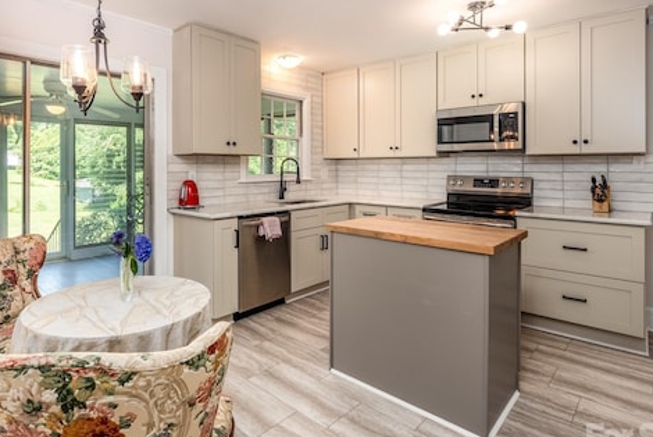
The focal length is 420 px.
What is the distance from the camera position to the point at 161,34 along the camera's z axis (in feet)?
11.2

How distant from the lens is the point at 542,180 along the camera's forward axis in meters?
4.03

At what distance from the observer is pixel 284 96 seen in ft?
15.5

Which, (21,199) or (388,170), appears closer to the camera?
(21,199)

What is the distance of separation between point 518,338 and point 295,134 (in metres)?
3.36

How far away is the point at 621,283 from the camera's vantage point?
3.22 m

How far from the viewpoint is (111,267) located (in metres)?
3.40

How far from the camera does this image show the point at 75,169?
309 cm

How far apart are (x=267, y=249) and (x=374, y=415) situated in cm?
183

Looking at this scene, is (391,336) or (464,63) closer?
(391,336)

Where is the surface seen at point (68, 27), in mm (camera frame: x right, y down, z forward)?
(-1892, -1402, 2828)

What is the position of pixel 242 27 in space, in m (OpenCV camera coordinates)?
(-0.73, -1.64, 3.46)

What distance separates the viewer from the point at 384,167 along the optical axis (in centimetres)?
507

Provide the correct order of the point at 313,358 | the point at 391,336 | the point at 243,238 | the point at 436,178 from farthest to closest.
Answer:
the point at 436,178
the point at 243,238
the point at 313,358
the point at 391,336

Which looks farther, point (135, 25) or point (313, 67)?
point (313, 67)

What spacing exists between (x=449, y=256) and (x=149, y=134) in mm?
2669

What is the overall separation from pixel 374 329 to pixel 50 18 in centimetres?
304

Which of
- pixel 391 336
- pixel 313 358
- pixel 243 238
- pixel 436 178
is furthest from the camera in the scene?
pixel 436 178

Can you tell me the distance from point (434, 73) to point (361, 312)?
9.33 feet

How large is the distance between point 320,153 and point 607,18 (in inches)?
117

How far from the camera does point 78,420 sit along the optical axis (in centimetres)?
79

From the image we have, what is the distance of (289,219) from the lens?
3.94 meters

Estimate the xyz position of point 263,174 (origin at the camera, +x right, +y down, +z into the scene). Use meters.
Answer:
(-0.73, -0.50, 4.60)
